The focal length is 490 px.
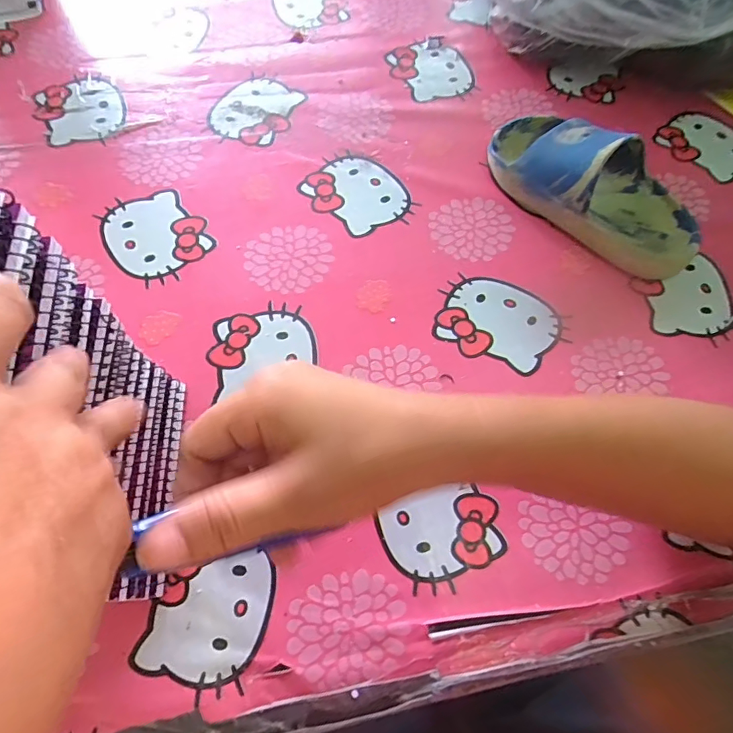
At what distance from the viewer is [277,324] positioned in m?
0.352

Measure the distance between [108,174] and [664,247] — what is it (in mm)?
449

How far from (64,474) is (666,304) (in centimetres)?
39.9

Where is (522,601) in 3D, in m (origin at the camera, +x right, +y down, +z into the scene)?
(0.091, 0.137, 0.282)

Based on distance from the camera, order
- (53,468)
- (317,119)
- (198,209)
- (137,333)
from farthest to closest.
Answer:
(317,119) → (198,209) → (137,333) → (53,468)

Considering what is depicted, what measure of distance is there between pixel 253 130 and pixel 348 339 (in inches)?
8.79

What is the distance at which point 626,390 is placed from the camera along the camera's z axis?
340mm

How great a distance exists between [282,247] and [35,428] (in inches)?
11.60

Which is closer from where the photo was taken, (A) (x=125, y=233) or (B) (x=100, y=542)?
(B) (x=100, y=542)

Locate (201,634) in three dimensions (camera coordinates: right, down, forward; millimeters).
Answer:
(-92, 150, 272)

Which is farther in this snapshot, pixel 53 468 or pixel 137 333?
pixel 137 333

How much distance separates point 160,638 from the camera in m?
0.271

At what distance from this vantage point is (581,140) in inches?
14.34

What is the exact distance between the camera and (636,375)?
1.127ft

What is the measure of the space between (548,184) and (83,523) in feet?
1.246

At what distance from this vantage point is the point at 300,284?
367 mm

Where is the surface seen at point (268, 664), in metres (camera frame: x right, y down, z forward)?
(-0.054, 0.163, 0.266)

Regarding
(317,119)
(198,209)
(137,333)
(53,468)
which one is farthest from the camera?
(317,119)

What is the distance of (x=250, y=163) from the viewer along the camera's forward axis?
1.360 ft

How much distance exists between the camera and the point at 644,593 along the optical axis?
0.287 metres

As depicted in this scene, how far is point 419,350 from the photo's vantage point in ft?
1.140

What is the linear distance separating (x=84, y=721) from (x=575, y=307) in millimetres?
393

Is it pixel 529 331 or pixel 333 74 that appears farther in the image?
pixel 333 74
